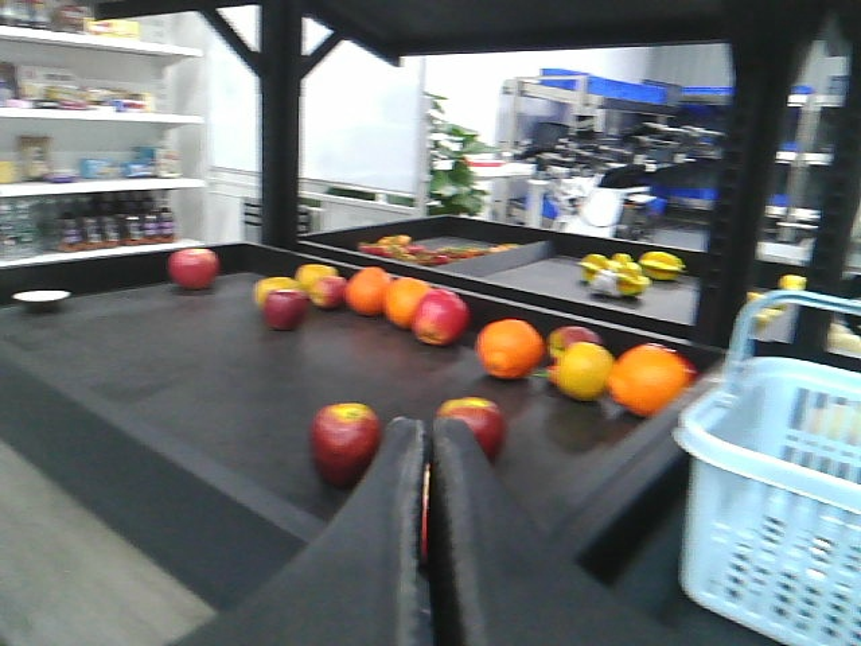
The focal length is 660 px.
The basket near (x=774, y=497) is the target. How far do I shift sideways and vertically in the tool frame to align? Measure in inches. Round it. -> Move the gripper 10 in to the right and 9 in down.
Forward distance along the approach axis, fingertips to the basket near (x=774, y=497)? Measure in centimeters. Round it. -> Still 28 cm.
